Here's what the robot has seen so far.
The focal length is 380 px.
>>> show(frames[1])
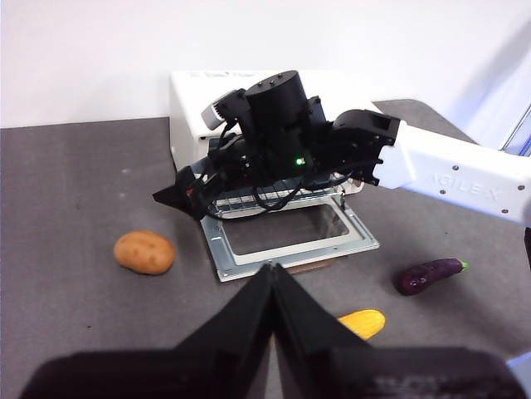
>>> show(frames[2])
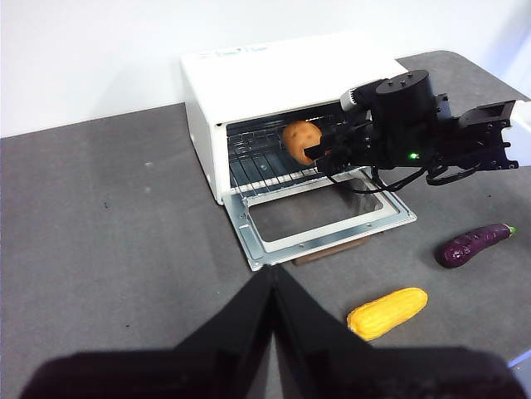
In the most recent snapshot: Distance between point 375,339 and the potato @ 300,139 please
13 inches
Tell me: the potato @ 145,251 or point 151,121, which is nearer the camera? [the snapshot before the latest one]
The potato @ 145,251
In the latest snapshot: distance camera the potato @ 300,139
25 inches
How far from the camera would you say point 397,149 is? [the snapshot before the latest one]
15 inches
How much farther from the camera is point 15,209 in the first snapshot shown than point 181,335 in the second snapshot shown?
5 inches
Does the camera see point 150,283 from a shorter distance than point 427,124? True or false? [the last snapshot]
False
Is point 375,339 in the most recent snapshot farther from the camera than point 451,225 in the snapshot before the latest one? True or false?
False
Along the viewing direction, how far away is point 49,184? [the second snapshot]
28 inches
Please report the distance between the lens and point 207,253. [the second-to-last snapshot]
26 inches
